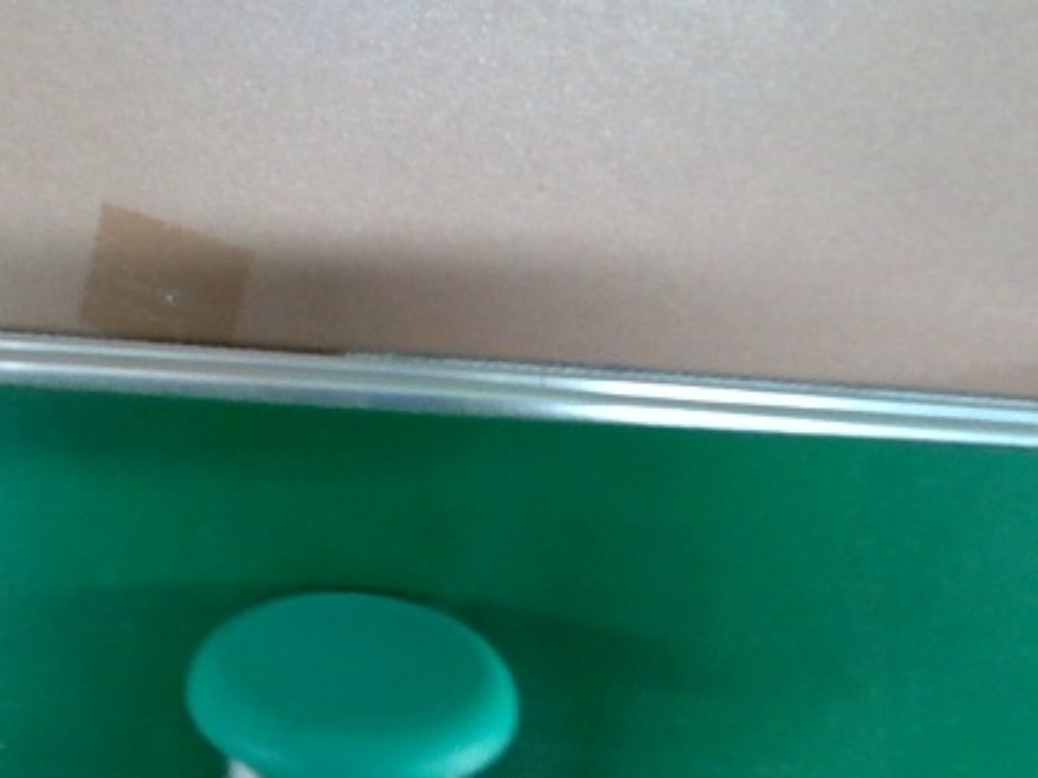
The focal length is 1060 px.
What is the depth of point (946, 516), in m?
0.139
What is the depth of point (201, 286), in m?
0.200
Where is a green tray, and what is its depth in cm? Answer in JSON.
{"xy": [921, 721], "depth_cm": 14.9}
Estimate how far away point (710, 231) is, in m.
0.195
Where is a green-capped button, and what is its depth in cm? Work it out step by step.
Pixel: (354, 697)
Endpoints: (187, 697), (516, 697)
Span in the image = 516 - 187 = 329 px
Physical span: about 4.0 cm
Distance from the camera = focal length * physical span / span in the image = 1060 * 4.0 / 329 = 12.9 cm
